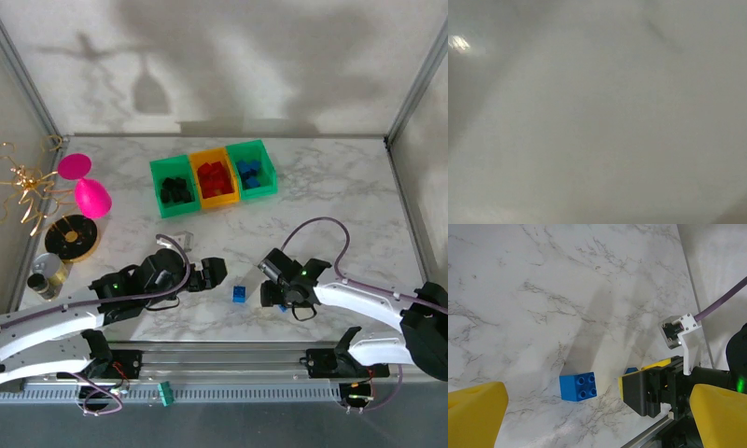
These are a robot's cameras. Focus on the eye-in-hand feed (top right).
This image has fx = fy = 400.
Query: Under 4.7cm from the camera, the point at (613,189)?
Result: No.
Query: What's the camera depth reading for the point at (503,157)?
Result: ~11.6cm.
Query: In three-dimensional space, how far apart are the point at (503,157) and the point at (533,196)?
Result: ~1.4cm.
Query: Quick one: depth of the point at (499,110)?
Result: ~11.5cm.
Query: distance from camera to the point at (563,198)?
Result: ~11.4cm.
